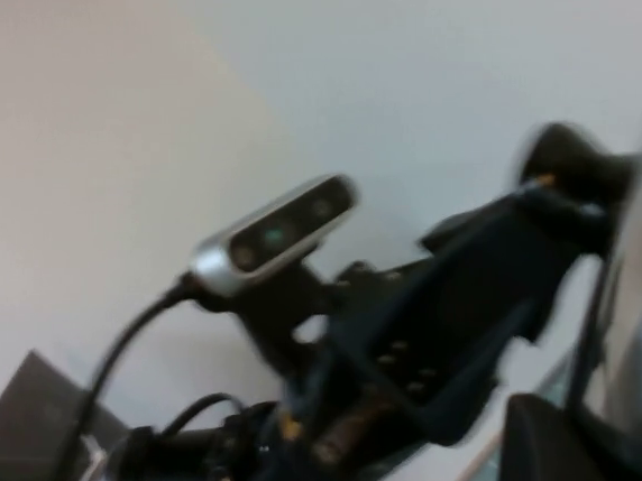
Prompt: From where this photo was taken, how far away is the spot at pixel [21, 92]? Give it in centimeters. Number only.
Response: 84.8

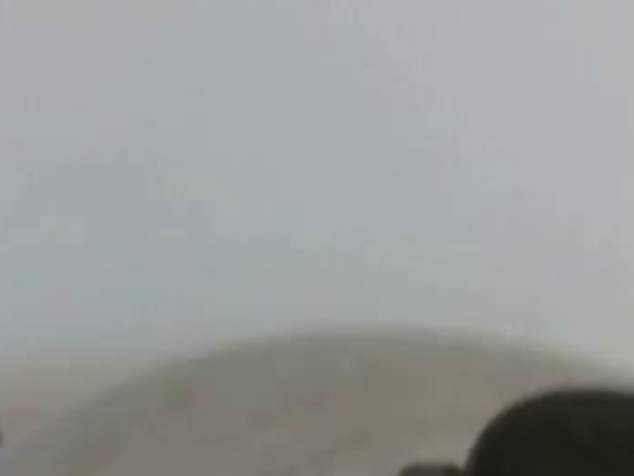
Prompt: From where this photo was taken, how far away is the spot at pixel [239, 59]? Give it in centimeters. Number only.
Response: 34.6

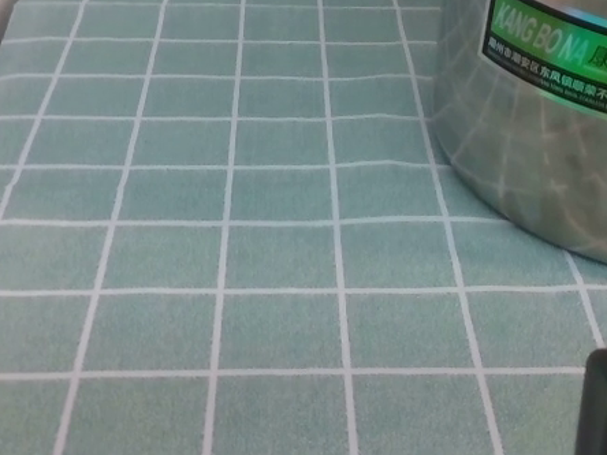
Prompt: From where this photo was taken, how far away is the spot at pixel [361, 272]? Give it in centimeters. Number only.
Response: 35.2

